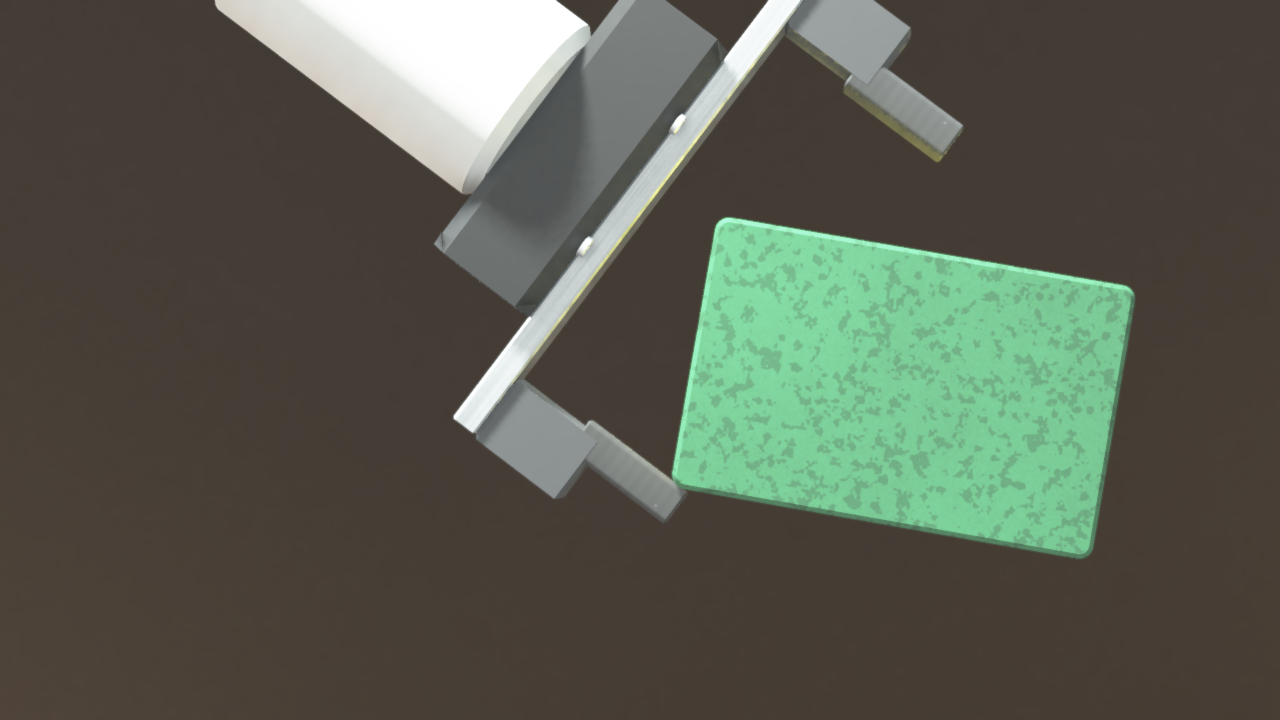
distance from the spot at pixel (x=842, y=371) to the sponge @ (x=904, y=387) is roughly 1.4 cm
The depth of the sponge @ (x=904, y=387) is 58.8 cm.
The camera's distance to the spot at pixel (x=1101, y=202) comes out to 94.0 cm.
